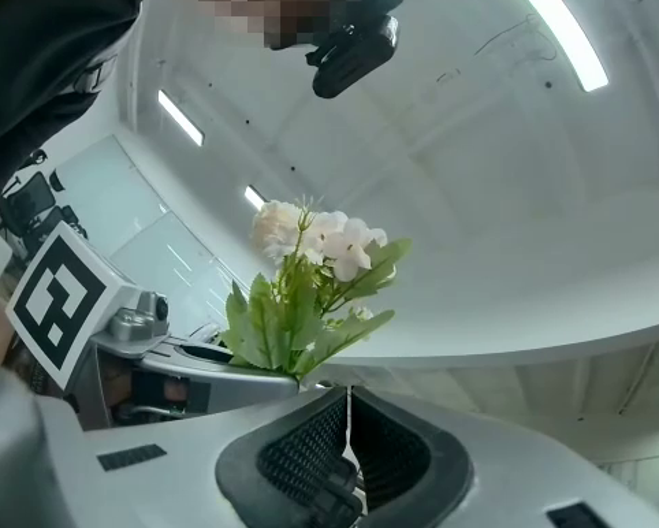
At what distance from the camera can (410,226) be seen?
2.67 m

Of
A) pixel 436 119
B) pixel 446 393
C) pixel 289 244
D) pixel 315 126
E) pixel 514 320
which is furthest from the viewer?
pixel 446 393

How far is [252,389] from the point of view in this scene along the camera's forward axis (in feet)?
0.34

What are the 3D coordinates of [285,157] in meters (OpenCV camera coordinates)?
(-0.690, -1.627, 3.033)

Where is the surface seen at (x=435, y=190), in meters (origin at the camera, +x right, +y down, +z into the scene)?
(1.237, -0.893, 2.236)

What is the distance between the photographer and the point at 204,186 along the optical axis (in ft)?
11.58

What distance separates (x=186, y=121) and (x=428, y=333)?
4.11 metres

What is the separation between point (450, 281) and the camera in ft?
7.04

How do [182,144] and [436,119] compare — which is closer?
[436,119]

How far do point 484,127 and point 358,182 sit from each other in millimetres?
1617

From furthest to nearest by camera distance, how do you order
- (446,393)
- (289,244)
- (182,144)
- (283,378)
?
(446,393)
(182,144)
(289,244)
(283,378)

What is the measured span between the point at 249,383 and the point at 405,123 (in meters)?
2.62

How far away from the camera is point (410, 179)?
7.640 ft

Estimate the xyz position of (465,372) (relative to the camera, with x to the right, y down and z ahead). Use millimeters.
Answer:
(2658, 2101, 3226)

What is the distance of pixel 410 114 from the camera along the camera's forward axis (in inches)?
74.45

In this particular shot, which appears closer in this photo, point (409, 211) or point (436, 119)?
point (436, 119)

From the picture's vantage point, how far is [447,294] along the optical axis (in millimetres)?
2027

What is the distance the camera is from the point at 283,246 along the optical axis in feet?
0.51

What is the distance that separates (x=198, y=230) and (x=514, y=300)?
4456 mm

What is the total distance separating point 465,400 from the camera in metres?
3.66

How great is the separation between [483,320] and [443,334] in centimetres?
38.1

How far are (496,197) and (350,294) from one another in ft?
8.61

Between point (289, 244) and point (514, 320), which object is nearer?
point (289, 244)
